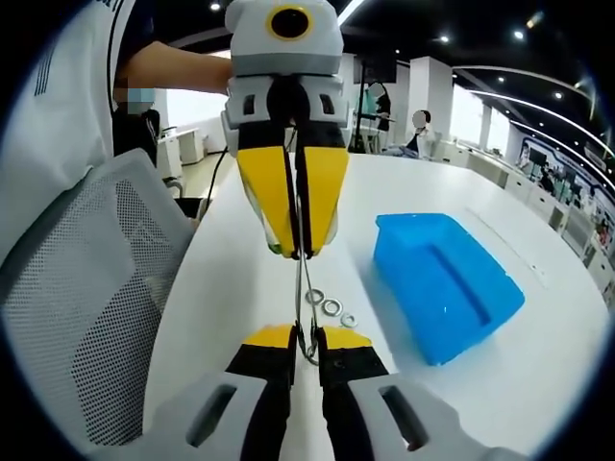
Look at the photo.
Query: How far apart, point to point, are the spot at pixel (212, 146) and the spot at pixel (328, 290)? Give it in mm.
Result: Around 4681 mm.
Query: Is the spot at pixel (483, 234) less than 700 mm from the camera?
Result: Yes.
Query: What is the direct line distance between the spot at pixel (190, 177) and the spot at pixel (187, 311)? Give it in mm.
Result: Close to 3339 mm.
